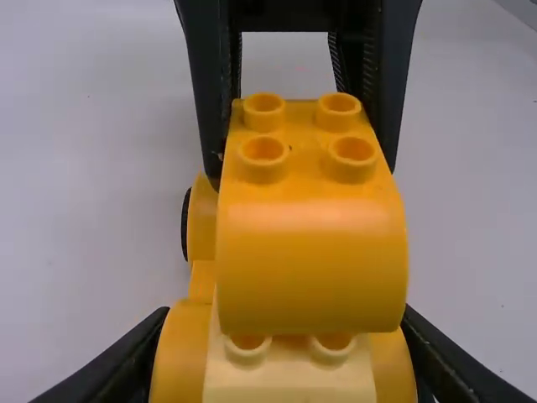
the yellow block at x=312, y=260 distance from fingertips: 2 inches
